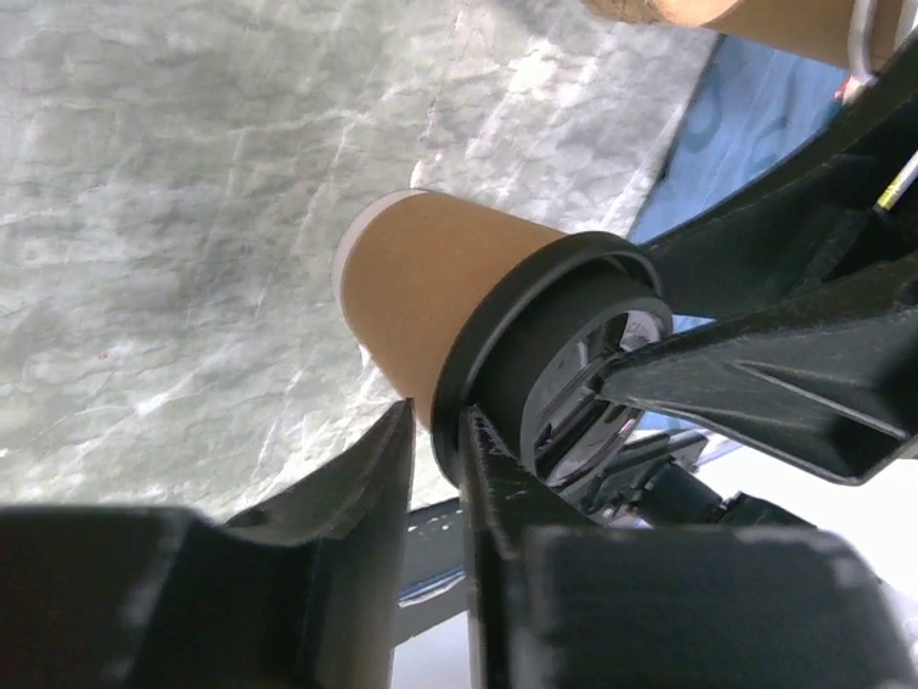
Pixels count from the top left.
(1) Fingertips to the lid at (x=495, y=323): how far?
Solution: 3.2 cm in a straight line.
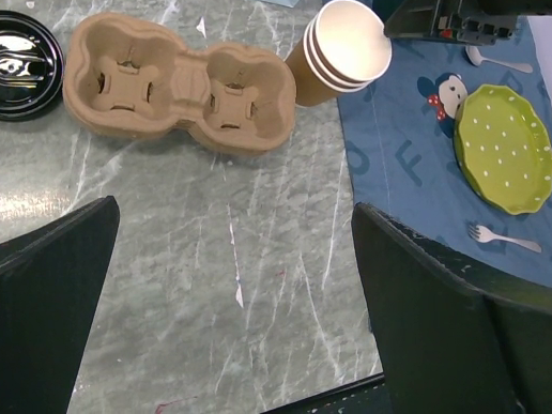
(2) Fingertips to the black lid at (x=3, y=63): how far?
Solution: 31.1 cm in a straight line.
